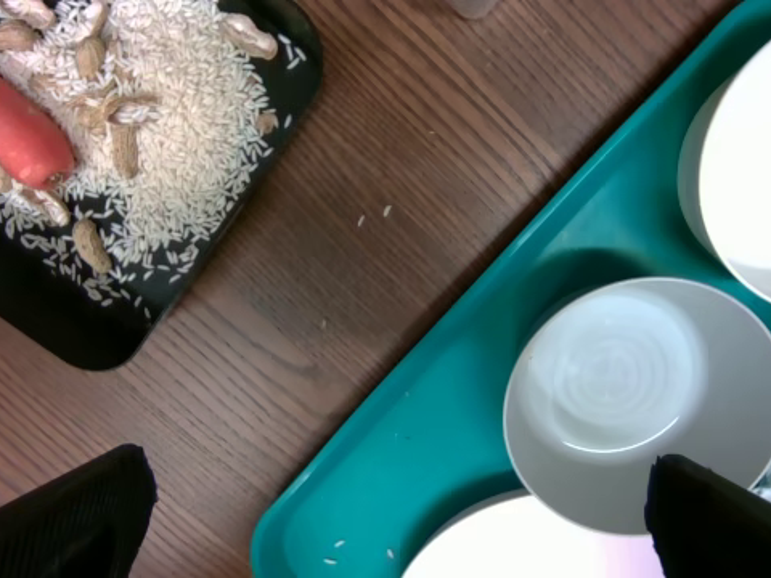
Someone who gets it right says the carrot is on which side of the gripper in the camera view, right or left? left
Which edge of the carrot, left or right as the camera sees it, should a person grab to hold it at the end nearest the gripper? right
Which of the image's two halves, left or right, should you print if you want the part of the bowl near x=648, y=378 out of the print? left
